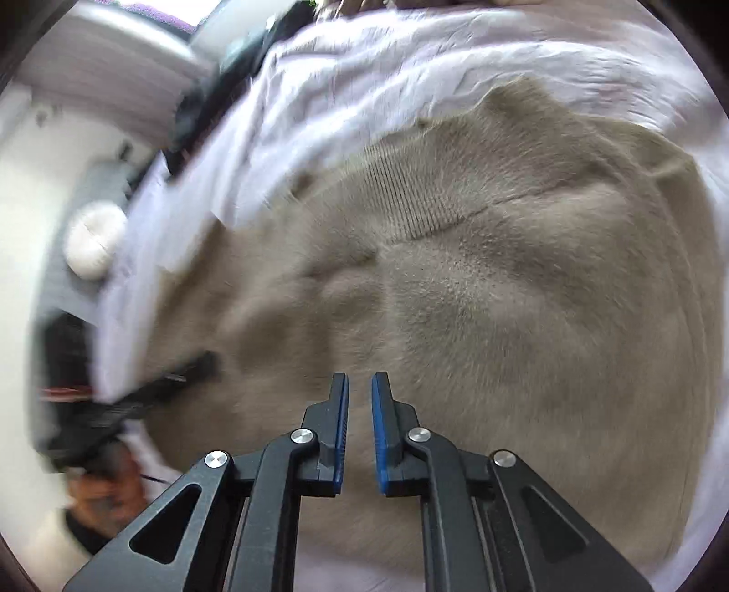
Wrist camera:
### camera to the spot at 279,172 distance pls
about 27.4 cm

### What's the distance to the spot at 331,443 from the camera position?
about 7.3 cm

### How far away from the viewer does the spot at 355,231 sit?
about 19.1 cm

